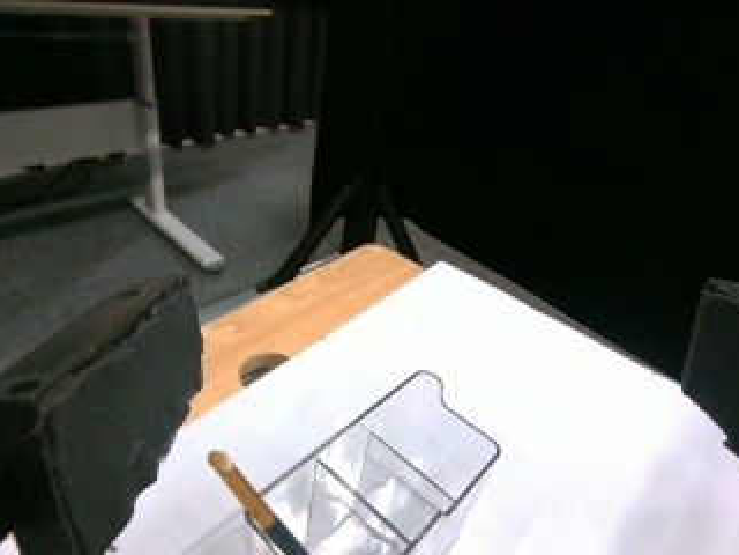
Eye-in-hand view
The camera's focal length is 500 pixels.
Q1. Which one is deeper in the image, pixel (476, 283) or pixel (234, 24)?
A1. I think pixel (234, 24).

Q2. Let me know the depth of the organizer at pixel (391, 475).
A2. Maybe 0.9 feet.

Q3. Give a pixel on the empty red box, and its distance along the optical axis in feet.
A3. I don't see the empty red box anywhere in the frame.

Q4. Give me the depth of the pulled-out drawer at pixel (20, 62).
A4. I can't tell, because I don't see any pulled-out drawer.

